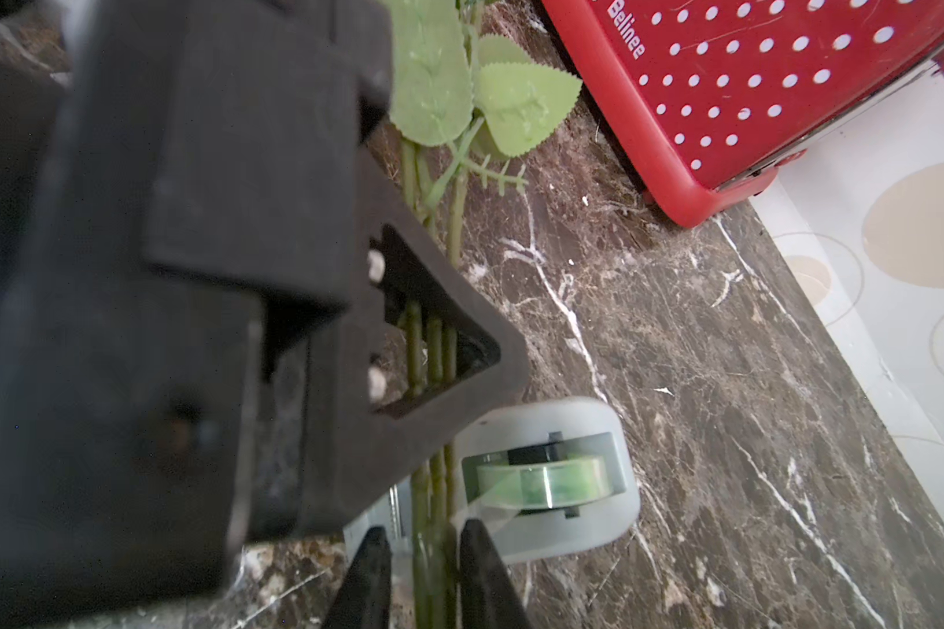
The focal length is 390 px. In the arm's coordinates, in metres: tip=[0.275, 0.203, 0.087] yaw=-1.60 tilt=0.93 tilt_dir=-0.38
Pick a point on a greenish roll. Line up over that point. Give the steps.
Greenish roll: at (566, 483)
Spot straight below the gripper: (426, 542)
Offset right in the picture: about 0.061 m
Offset up in the picture: about 0.014 m
Picture right, in the arm's axes = (cos(yaw), sin(yaw)) = (cos(-1.60), sin(-1.60)) = (-0.029, -1.000)
Picture up, in the arm's axes = (-sin(yaw), cos(yaw)) = (1.000, -0.029)
Move = offset right * picture right + offset up * picture up = 0.061 * (-0.029, -1.000) + 0.014 * (1.000, -0.029) = (0.012, -0.061) m
Goal = tip + move = (0.275, 0.203) + (0.012, -0.061) = (0.287, 0.142) m
Length of the move = sqrt(0.012^2 + (-0.061)^2) = 0.062 m
Lined up before moving (within 0.02 m)? 0.062 >= 0.02, so no
